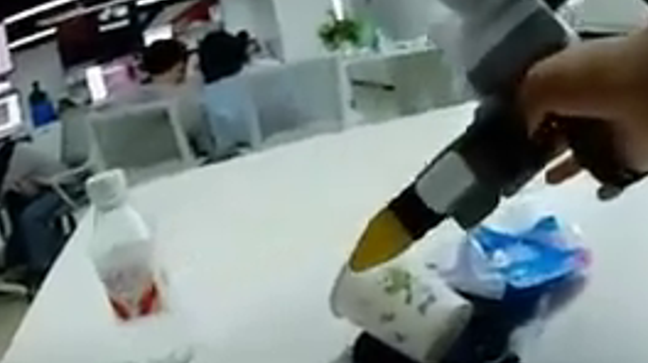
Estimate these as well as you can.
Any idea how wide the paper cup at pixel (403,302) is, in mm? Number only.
59
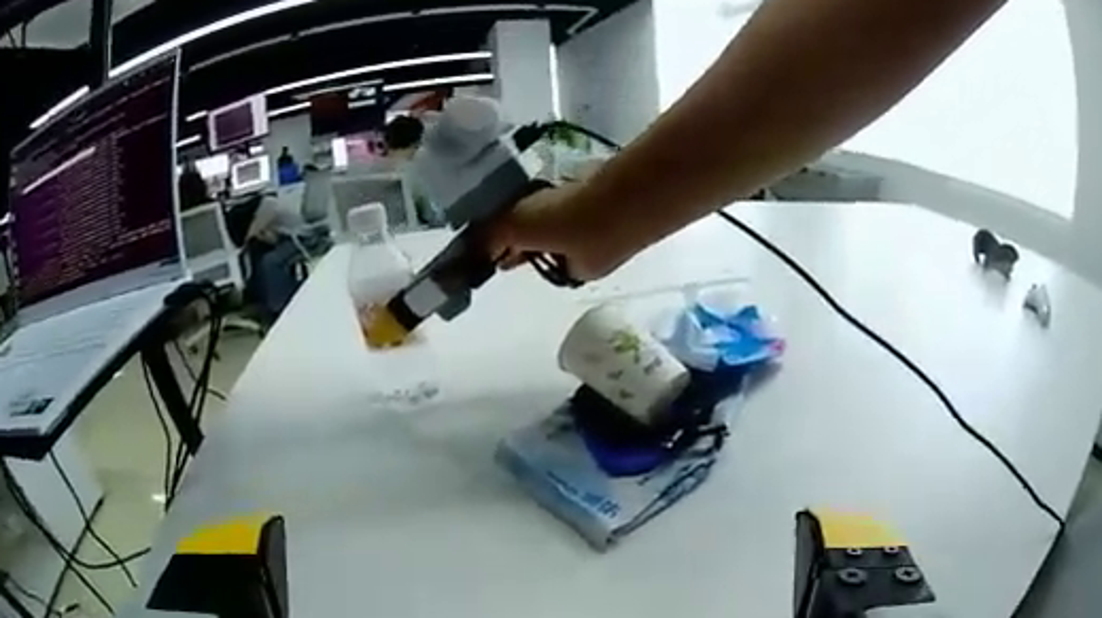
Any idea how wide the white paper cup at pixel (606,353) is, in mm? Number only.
54
